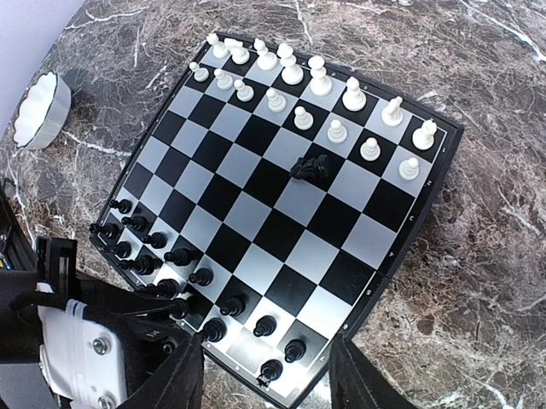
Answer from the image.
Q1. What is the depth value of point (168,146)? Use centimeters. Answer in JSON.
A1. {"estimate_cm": 28.0}

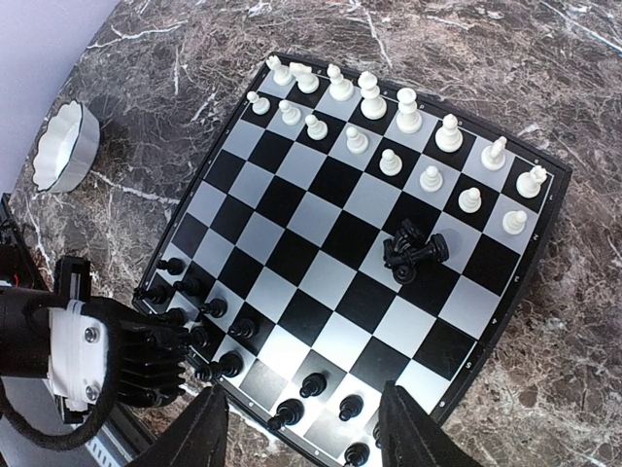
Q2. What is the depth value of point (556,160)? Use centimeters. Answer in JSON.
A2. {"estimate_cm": 18.8}

